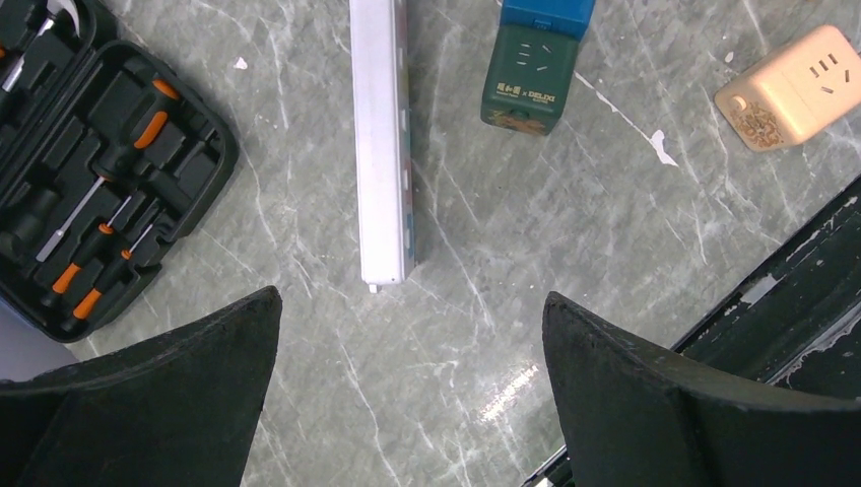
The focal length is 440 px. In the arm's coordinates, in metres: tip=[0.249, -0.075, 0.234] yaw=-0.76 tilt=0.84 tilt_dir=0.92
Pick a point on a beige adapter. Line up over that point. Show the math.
Beige adapter: at (796, 91)
Spot straight below the gripper: (455, 251)
Gap right in the image ≈ 0.224 m
Gap up in the image ≈ 0.112 m
Image right, in the arm's axes = (cos(yaw), sin(yaw)) = (cos(-0.76), sin(-0.76)) = (0.725, -0.689)
Image up, in the arm's axes = (-sin(yaw), cos(yaw)) = (0.689, 0.725)
Move = gap right × image right + gap up × image up = 0.224 × (0.725, -0.689) + 0.112 × (0.689, 0.725) = (0.240, -0.073) m
Goal = tip + move = (0.249, -0.075) + (0.240, -0.073) = (0.489, -0.148) m
Distance to move = √(0.240² + (-0.073)²) = 0.251 m
Already lined up (within 0.02 m)? 0.251 ≥ 0.02, so no
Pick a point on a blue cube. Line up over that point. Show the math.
Blue cube: at (569, 24)
Spot straight below the gripper: (455, 251)
Gap right in the image ≈ 0.078 m
Gap up in the image ≈ 0.156 m
Image right, in the arm's axes = (cos(yaw), sin(yaw)) = (cos(-0.76), sin(-0.76)) = (0.725, -0.689)
Image up, in the arm's axes = (-sin(yaw), cos(yaw)) = (0.689, 0.725)
Move = gap right × image right + gap up × image up = 0.078 × (0.725, -0.689) + 0.156 × (0.689, 0.725) = (0.164, 0.059) m
Goal = tip + move = (0.249, -0.075) + (0.164, 0.059) = (0.413, -0.016) m
Distance to move = √(0.164² + 0.059²) = 0.174 m
Already lined up (within 0.02 m)? 0.174 ≥ 0.02, so no
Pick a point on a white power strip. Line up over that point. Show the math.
White power strip: at (375, 156)
Spot straight below the gripper: (455, 251)
Gap right in the image ≈ -0.050 m
Gap up in the image ≈ 0.068 m
Image right, in the arm's axes = (cos(yaw), sin(yaw)) = (cos(-0.76), sin(-0.76)) = (0.725, -0.689)
Image up, in the arm's axes = (-sin(yaw), cos(yaw)) = (0.689, 0.725)
Move = gap right × image right + gap up × image up = -0.050 × (0.725, -0.689) + 0.068 × (0.689, 0.725) = (0.011, 0.084) m
Goal = tip + move = (0.249, -0.075) + (0.011, 0.084) = (0.260, 0.009) m
Distance to move = √(0.011² + 0.084²) = 0.085 m
Already lined up (within 0.02 m)? 0.085 ≥ 0.02, so no
